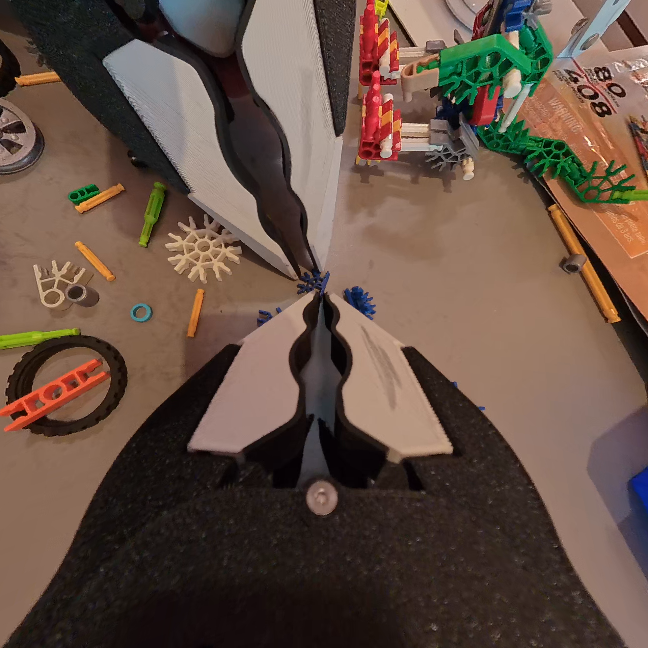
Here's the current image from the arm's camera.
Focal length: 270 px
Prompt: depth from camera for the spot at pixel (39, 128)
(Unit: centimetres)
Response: 15.2

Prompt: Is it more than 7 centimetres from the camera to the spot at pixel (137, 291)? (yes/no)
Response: yes

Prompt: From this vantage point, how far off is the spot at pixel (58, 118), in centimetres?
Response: 15.4

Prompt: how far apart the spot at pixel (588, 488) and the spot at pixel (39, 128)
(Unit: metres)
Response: 0.368

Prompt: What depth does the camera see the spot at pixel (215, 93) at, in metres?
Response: 0.091

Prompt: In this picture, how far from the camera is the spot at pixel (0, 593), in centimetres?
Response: 10.9

